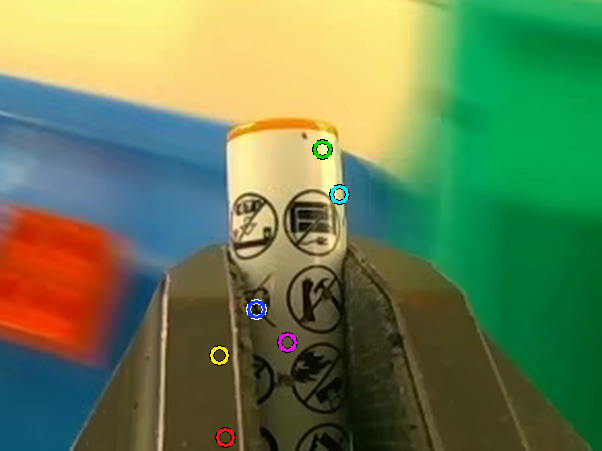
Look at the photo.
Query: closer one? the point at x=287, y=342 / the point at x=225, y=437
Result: The point at x=225, y=437, it seems.
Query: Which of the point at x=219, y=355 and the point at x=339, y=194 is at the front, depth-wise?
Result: That's the point at x=219, y=355.
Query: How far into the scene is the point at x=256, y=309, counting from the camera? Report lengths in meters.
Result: Looks like 0.091 meters.
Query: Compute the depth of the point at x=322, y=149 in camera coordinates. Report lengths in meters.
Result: 0.098 meters, roughly.
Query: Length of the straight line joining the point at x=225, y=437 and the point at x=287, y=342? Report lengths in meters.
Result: About 0.029 meters.
